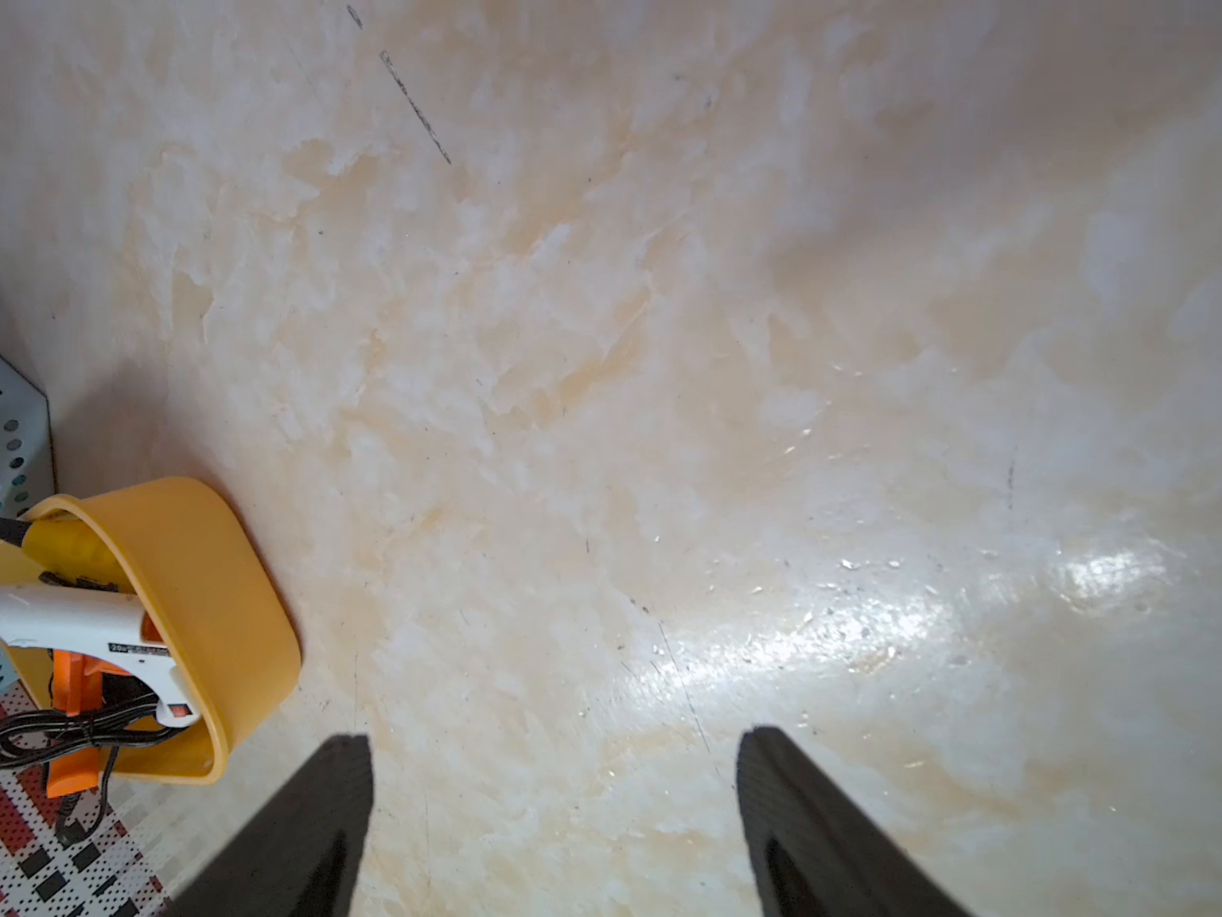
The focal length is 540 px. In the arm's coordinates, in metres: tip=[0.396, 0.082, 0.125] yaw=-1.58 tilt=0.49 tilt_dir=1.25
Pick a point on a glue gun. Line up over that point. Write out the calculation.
Glue gun: pixel (60, 619)
Going straight down, the gripper lands at: (694, 525)
Gap right in the picture: about -0.280 m
Gap up in the picture: about -0.071 m
Picture right, in the arm's axes = (cos(yaw), sin(yaw)) = (cos(-1.58), sin(-1.58)) = (-0.009, -1.000)
Picture up, in the arm's axes = (-sin(yaw), cos(yaw)) = (1.000, -0.009)
Move = gap right * picture right + gap up * picture up = -0.280 * (-0.009, -1.000) + (-0.071) * (1.000, -0.009) = (-0.068, 0.281) m
New position = tip + move = (0.396, 0.082) + (-0.068, 0.281) = (0.328, 0.363) m
Distance to move = sqrt((-0.068)^2 + 0.281^2) = 0.289 m
Already lined up (within 0.02 m)? 0.289 >= 0.02, so no
